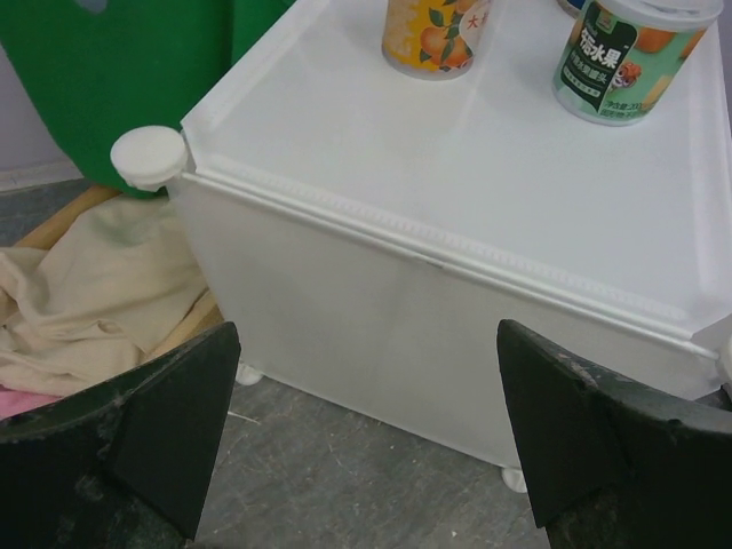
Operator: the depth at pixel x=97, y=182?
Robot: 20.7 in
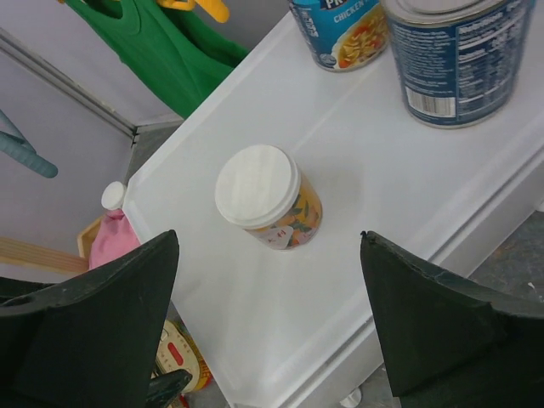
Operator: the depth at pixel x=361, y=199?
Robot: 10.8 in
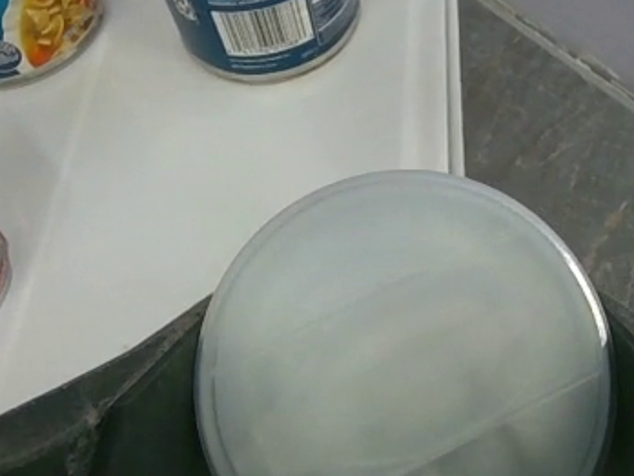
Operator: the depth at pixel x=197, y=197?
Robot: 11.5 in
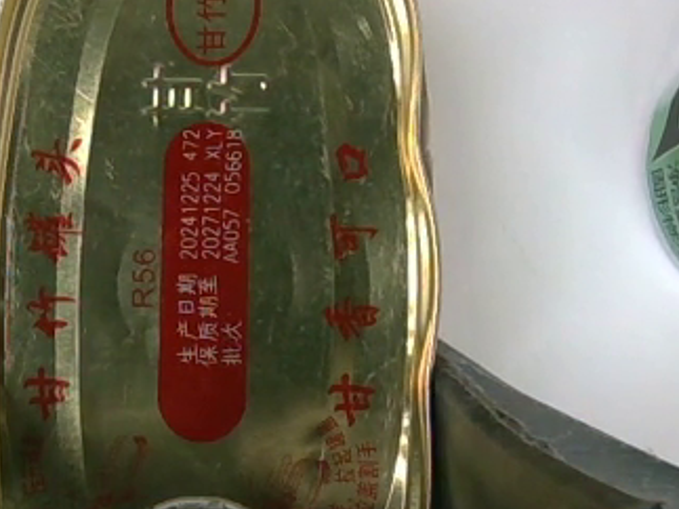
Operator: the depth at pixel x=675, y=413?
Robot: 6.8 in
